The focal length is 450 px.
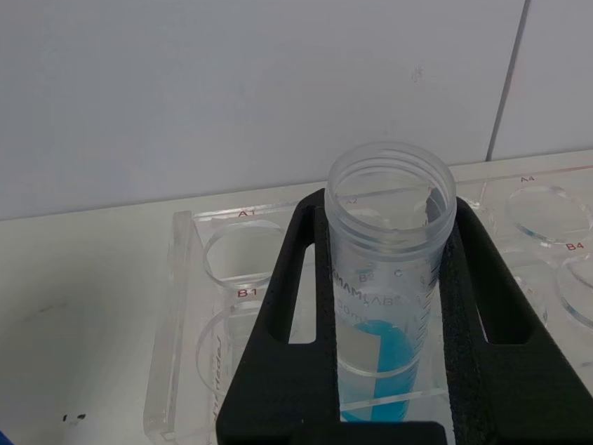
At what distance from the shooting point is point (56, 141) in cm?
25.7

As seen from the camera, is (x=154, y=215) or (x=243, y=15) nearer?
(x=243, y=15)

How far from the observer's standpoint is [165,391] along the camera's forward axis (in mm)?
222

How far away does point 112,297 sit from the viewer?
26.3 centimetres

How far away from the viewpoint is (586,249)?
0.802 ft

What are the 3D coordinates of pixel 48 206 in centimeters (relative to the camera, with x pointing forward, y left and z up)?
(29.0, 14.9, 1.0)

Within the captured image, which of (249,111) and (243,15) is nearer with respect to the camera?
(243,15)

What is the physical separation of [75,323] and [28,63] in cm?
13.2

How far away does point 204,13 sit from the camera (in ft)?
0.705

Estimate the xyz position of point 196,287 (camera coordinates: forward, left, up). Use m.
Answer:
(0.243, 0.051, -0.034)

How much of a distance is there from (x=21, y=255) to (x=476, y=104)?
284 millimetres

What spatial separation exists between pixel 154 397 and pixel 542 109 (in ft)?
0.898

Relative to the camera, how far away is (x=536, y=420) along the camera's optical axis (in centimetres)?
6.1

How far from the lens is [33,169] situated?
269 mm

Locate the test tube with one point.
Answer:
(390, 264)

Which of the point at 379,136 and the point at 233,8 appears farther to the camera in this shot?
the point at 379,136

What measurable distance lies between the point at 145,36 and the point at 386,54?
11.9 cm

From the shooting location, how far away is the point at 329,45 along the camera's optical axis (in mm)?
230
